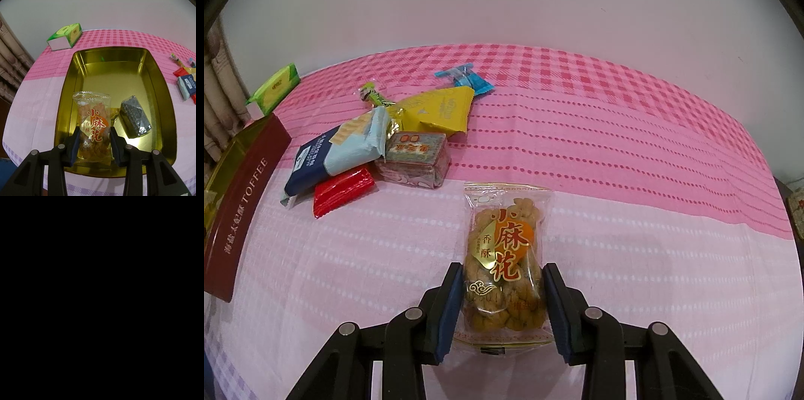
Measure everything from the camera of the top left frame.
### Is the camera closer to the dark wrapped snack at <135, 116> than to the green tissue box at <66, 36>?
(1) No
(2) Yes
(2)

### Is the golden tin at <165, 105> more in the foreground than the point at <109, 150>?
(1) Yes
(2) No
(2)

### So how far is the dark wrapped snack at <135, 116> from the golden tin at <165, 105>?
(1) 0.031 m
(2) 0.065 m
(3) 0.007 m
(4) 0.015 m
(2)

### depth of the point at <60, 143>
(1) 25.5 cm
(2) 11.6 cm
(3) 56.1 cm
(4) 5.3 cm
(2)

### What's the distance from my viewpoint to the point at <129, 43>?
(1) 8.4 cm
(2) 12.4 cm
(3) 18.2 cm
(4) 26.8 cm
(4)

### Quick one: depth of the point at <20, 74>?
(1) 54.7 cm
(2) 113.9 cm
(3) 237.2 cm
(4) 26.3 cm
(1)

